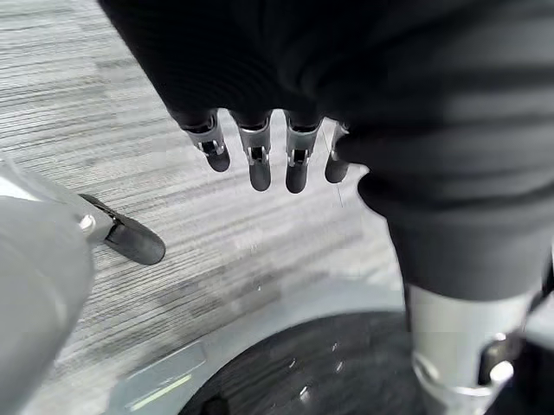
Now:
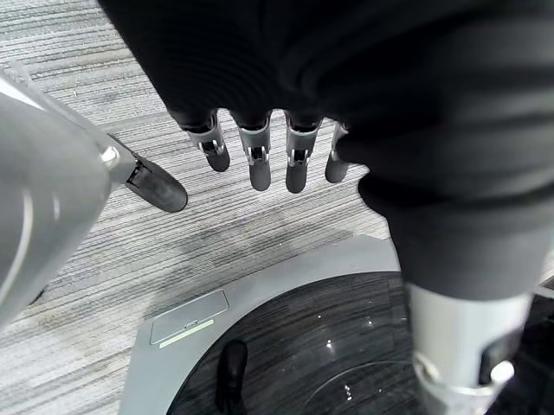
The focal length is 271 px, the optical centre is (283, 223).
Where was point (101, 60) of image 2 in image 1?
[82, 130]
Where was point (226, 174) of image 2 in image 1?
[203, 224]
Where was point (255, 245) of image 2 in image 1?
[234, 292]
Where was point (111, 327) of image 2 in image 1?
[82, 391]
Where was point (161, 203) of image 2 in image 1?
[138, 257]
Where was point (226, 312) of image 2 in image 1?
[204, 365]
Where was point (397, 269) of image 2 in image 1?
[371, 306]
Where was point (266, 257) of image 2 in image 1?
[245, 303]
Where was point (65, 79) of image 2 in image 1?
[47, 147]
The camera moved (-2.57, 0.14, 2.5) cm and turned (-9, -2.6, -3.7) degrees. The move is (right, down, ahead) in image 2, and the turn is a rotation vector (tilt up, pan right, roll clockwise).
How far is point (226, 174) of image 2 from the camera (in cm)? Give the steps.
Match in image 1: (203, 224)
Lens distortion: small
Corrected for the turn = (203, 224) rotated by (9, 2.6, 3.7) degrees = (217, 177)
Parallax in x = 217 − 226 = -9 px, too small to triangulate
Estimated depth ≈ 54.0 cm
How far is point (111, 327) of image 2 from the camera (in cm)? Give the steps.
Match in image 1: (82, 391)
Lens distortion: small
Corrected for the turn = (82, 391) rotated by (9, 2.6, 3.7) degrees = (106, 322)
Parallax in x = 106 − 111 = -5 px, too small to triangulate
Estimated depth ≈ 52.1 cm
